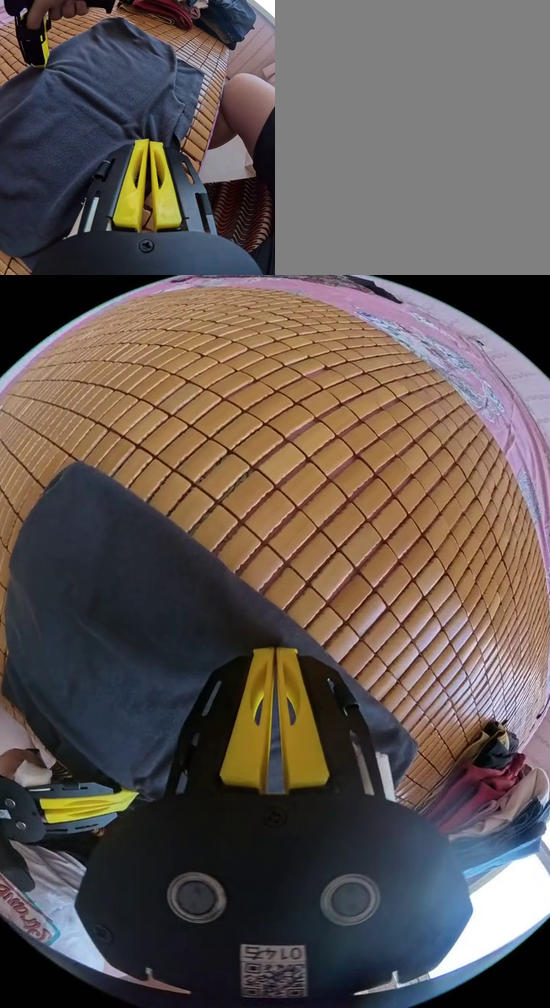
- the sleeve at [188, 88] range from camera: 30.8 cm
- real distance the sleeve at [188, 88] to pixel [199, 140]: 14.0 cm
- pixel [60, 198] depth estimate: 16.4 cm
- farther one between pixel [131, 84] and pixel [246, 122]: pixel [246, 122]
